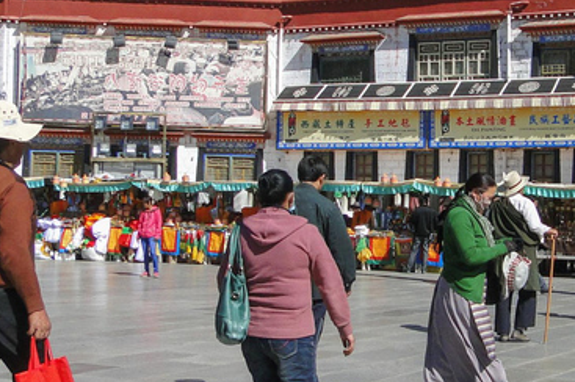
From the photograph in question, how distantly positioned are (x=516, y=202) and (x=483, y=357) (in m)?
4.00

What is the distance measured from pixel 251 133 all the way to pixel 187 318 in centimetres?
1721

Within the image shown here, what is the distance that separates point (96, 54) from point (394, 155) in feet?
29.6

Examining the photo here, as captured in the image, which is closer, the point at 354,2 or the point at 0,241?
the point at 0,241

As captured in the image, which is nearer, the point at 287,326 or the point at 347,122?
the point at 287,326

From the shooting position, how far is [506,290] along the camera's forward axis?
8486 millimetres

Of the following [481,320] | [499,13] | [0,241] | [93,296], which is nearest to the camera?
[0,241]

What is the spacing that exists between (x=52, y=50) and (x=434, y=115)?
36.7 ft

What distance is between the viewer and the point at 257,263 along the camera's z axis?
5.09 meters

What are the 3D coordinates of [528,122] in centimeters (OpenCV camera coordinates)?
(612, -173, 2680)

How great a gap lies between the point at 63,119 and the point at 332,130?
298 inches

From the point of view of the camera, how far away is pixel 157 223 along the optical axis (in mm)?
20633

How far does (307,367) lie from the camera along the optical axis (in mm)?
5033

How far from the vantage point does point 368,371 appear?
9008 millimetres

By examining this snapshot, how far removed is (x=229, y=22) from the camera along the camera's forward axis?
30.4 m

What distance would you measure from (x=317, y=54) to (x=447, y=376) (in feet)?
77.0

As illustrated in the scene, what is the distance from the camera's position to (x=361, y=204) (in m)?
24.6

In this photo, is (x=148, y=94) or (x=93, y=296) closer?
(x=93, y=296)

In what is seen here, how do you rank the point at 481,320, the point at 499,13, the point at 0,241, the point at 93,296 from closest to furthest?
1. the point at 0,241
2. the point at 481,320
3. the point at 93,296
4. the point at 499,13

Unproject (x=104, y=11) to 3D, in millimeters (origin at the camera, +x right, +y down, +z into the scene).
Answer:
(-5266, -5170, 31040)

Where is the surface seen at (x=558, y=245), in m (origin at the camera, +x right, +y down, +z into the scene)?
(5.38, 1.08, 20.98)

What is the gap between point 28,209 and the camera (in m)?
4.89

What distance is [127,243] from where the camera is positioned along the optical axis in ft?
83.7
